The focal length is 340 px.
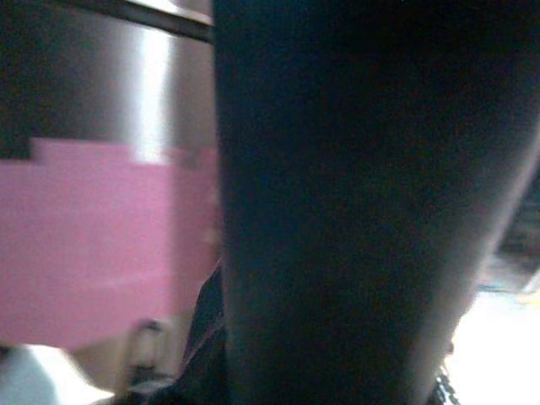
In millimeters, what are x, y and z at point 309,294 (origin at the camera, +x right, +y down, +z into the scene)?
(7, 16, 58)

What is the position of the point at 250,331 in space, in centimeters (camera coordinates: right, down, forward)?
(-0.3, 2.4, 6.2)

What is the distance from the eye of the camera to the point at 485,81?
0.156 feet

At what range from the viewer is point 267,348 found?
62 millimetres

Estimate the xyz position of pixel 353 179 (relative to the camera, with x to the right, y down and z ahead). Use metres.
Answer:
(0.013, -0.003, 0.052)

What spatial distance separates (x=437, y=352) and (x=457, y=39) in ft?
0.175

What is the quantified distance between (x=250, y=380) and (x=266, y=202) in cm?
3.5

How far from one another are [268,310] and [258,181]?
0.077 ft

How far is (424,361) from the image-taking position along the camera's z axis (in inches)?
2.51

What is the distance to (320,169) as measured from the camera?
52 millimetres

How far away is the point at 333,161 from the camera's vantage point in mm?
51

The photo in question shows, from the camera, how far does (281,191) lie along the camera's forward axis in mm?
53

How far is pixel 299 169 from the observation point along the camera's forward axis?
5.2 cm

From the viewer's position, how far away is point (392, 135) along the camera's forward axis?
49 millimetres

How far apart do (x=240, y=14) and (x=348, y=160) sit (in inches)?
1.00

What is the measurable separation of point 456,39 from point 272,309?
0.163ft

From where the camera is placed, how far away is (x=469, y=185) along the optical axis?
0.051 metres

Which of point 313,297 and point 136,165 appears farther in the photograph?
point 136,165

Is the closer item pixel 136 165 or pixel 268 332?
pixel 268 332

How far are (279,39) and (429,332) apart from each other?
0.180 ft
